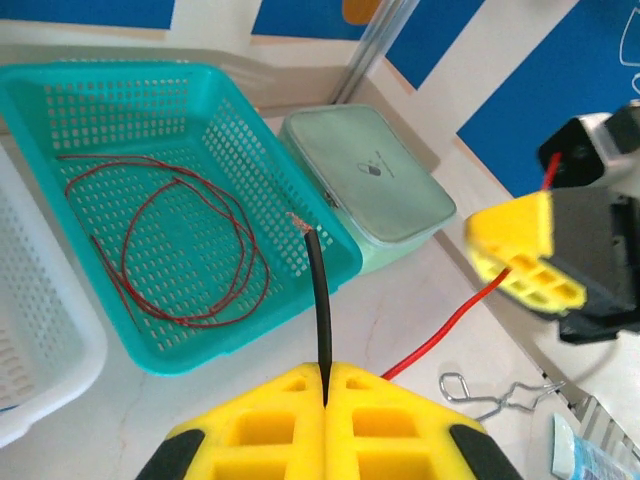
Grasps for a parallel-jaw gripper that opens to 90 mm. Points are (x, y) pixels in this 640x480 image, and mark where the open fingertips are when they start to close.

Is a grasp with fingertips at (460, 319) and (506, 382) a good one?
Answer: No

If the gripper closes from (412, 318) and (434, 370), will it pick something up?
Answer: No

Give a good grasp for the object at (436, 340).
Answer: [[425, 291], [468, 353]]

